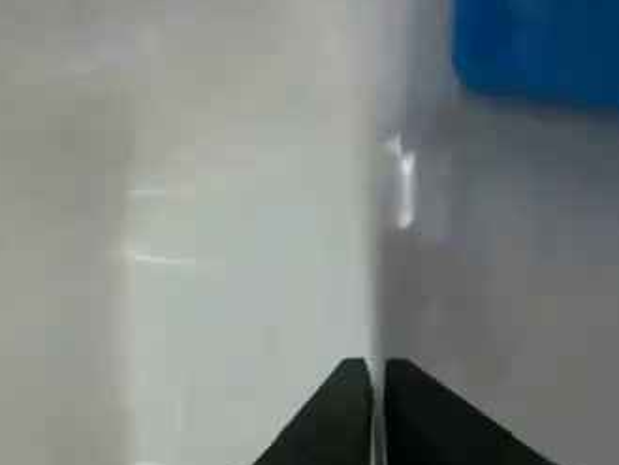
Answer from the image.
The spot at pixel (x=228, y=424) sits 0.210 metres from the camera.
Looking at the spot at pixel (x=328, y=424) and the spot at pixel (x=347, y=14), the camera sits closer to the spot at pixel (x=328, y=424).
The camera is separated from the spot at pixel (x=584, y=277) by 0.211 metres.
The depth of the spot at pixel (x=106, y=57) is 0.214 metres.
The 3D distance between the spot at pixel (x=21, y=443) and the spot at pixel (x=347, y=14) comes to 0.188 metres.
In the real scene, the spot at pixel (x=83, y=51) and the spot at pixel (x=584, y=277) are separated by 0.190 metres, point to point.
